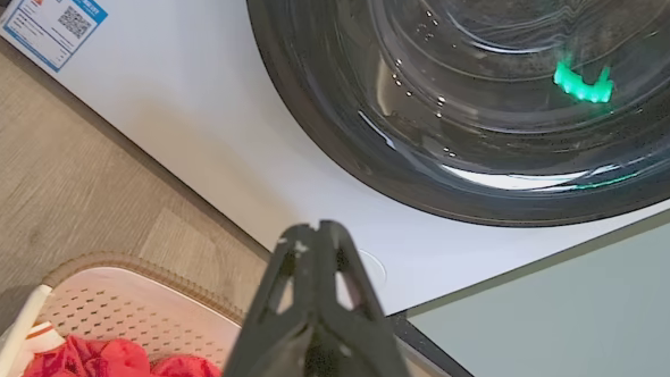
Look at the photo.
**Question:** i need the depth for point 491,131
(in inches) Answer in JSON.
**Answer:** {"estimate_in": 21.2}

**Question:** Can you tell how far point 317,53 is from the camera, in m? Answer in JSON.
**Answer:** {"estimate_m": 0.489}

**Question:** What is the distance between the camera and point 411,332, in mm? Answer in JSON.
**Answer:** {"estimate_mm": 854}

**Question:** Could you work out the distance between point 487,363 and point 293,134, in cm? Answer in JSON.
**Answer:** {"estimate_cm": 52.3}

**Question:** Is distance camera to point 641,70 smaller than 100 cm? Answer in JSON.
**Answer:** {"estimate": true}

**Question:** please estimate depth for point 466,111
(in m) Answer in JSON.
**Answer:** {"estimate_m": 0.536}

